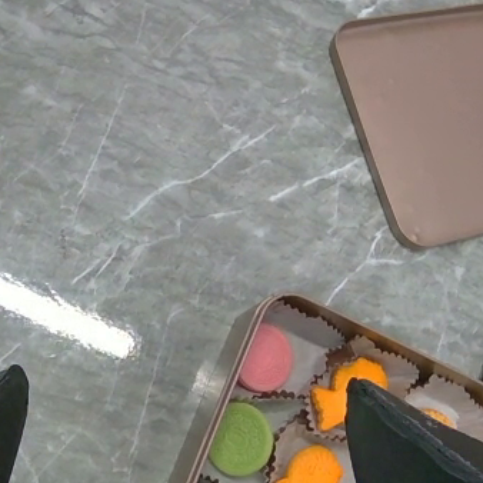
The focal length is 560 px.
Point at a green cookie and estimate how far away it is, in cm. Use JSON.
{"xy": [242, 446], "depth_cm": 33.7}
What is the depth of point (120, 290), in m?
0.362
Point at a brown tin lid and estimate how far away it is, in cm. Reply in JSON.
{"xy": [457, 116], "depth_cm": 44.4}
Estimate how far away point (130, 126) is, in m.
0.382
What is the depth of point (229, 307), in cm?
37.6
